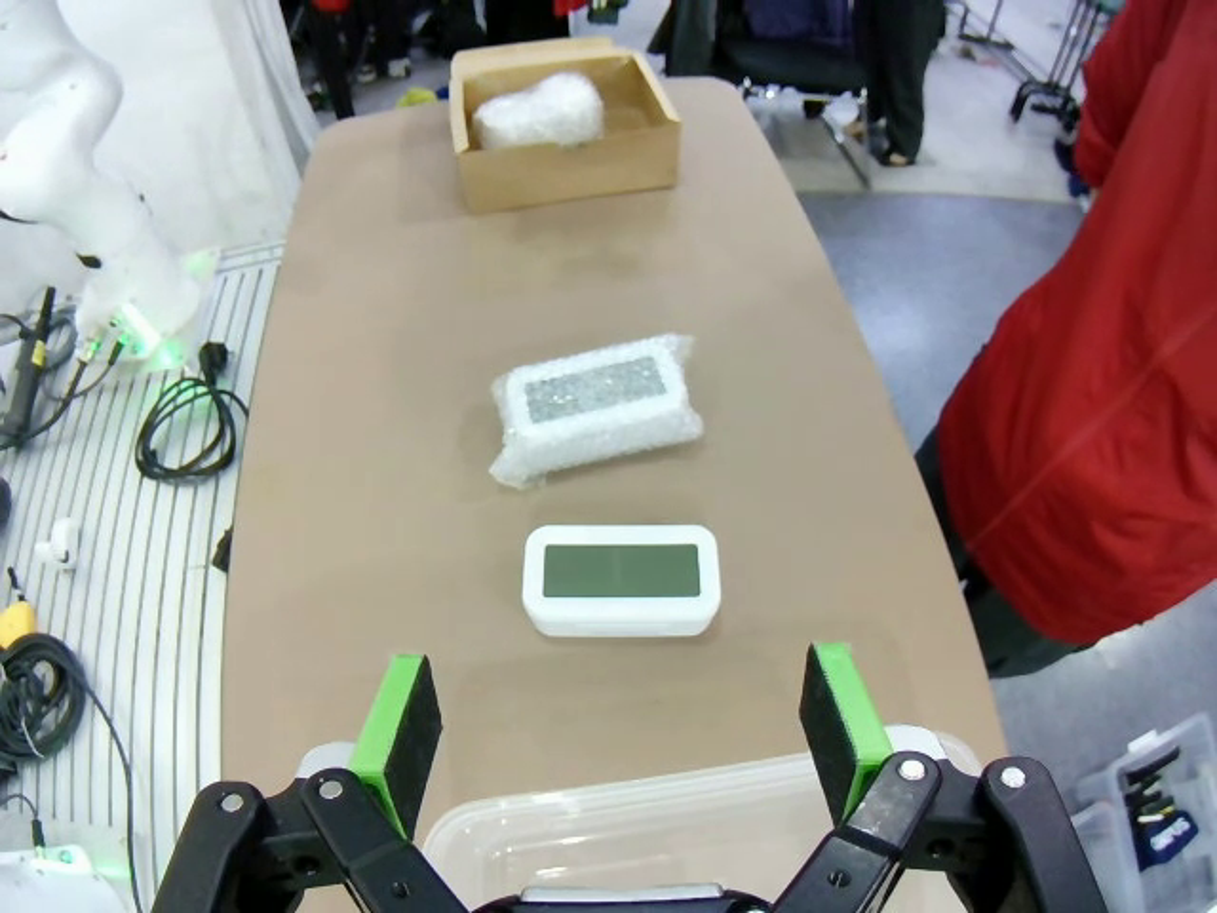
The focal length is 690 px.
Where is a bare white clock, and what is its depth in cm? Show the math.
Location: (624, 577)
Edges: (523, 581), (719, 581)
Size in the image = 719 - 523 = 196 px
Physical size ≈ 13.5 cm
Distance = focal length * physical size / size in the image = 690 * 13.5 / 196 = 47.5 cm
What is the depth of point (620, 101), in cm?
82.2
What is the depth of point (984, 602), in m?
0.716
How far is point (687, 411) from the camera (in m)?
0.537
